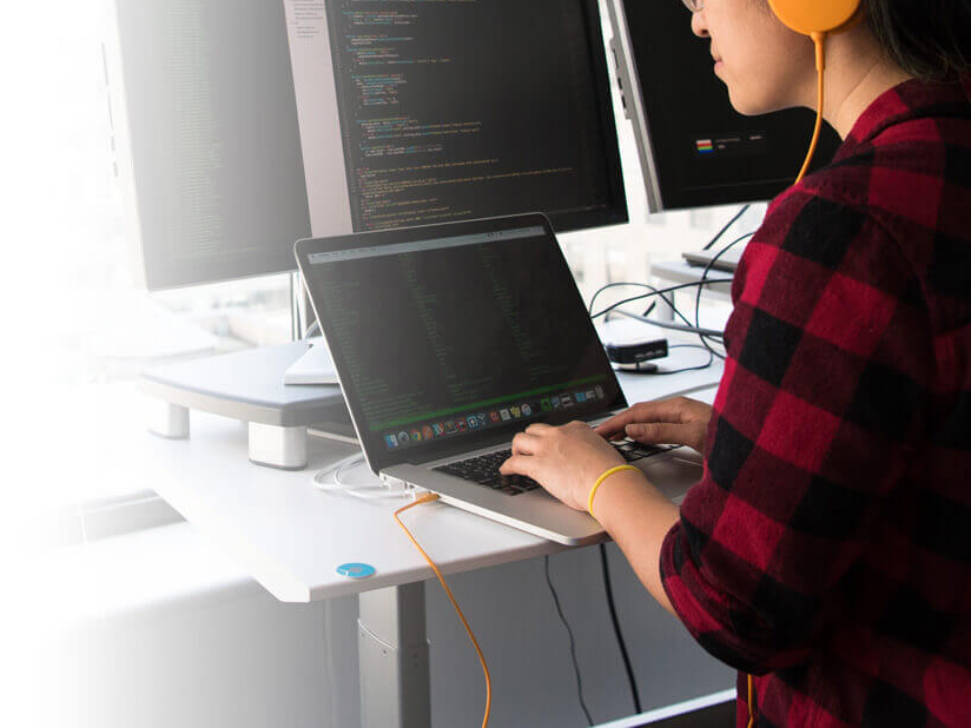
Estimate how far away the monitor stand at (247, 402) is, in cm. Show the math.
Endpoints: (149, 429), (342, 395)
True span ~ 18.4 cm
Span in pixels = sqrt((342 - 149)**2 + (429 - 395)**2) = 196 px
Focal length ~ 1210 px
Distance = focal length * true span / span in pixels = 1210 * 18.4 / 196 = 113.6 cm
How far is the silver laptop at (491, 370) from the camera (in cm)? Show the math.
Endpoints: (384, 230), (586, 544)
True span ~ 33.6 cm
Span in pixels = sqrt((586 - 384)**2 + (544 - 230)**2) = 373 px
Distance = focal length * true span / span in pixels = 1210 * 33.6 / 373 = 109.0 cm
